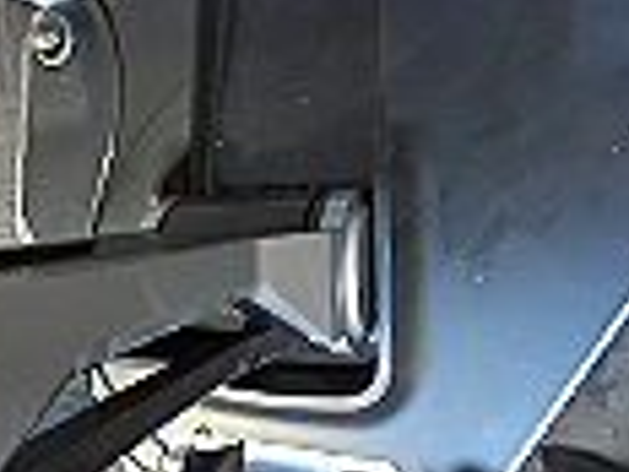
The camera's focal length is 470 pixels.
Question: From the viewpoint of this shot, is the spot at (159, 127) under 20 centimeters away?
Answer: no

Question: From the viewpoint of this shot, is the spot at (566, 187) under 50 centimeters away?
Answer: yes

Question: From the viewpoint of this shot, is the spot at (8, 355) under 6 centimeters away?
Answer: no

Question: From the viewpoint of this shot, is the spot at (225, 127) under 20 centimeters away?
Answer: no

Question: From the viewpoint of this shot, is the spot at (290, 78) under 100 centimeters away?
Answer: yes

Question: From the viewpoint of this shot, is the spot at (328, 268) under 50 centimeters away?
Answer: yes

